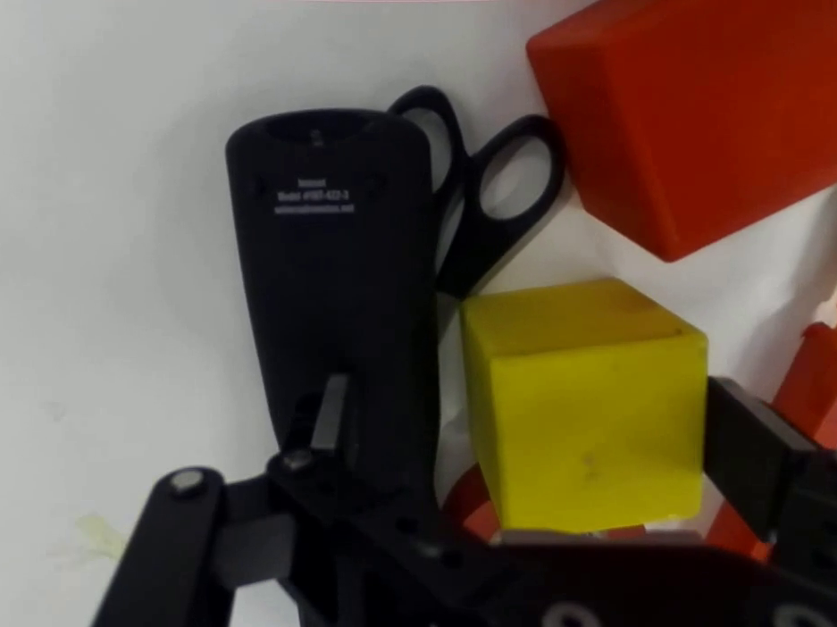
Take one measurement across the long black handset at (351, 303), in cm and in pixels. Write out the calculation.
Real span: about 4.8 cm
Endpoints: (250, 316), (434, 294)
Apparent span = sqrt((434 - 250)^2 + (316 - 294)^2) = 185 px
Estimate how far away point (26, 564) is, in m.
0.21
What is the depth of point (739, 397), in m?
0.14
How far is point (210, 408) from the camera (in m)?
0.19
